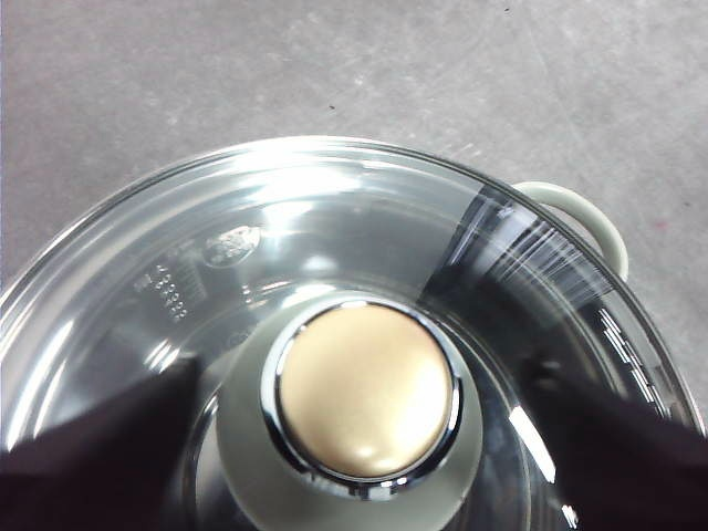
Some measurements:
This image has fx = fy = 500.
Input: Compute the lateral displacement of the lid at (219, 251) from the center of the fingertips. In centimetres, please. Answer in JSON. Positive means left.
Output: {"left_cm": 5.9}
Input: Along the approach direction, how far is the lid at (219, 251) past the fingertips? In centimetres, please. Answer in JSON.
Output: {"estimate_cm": 8.2}
